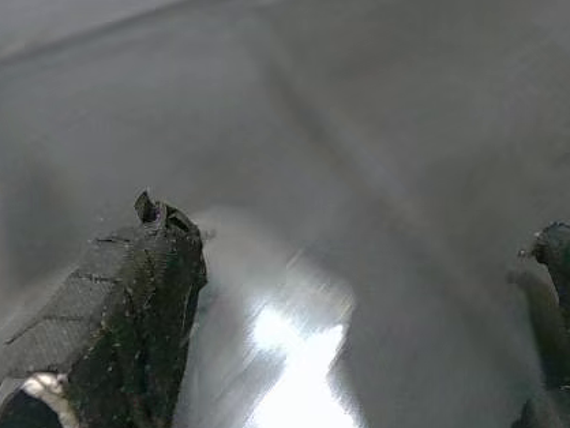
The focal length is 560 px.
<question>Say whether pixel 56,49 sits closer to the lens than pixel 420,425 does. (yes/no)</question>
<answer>No</answer>
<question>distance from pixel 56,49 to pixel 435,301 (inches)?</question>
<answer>6</answer>
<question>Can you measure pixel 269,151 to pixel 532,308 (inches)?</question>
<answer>3</answer>
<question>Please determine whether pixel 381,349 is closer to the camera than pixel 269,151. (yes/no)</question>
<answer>Yes</answer>
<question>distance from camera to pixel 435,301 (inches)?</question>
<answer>5</answer>
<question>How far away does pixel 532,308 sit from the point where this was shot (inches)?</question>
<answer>5</answer>
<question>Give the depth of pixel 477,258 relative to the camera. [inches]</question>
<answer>5</answer>
